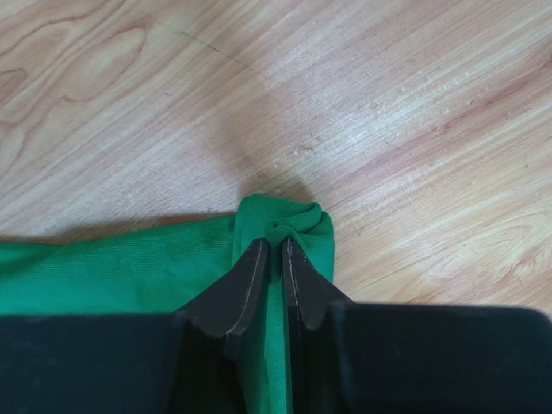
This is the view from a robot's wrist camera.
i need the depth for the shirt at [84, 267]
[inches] Around 7.2 in.
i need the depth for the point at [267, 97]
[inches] Around 6.4 in.
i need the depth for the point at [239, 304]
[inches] Around 3.3 in.
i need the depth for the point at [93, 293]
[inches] Around 7.5 in.
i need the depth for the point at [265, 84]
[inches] Around 6.3 in.
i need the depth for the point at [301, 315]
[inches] Around 3.0 in.
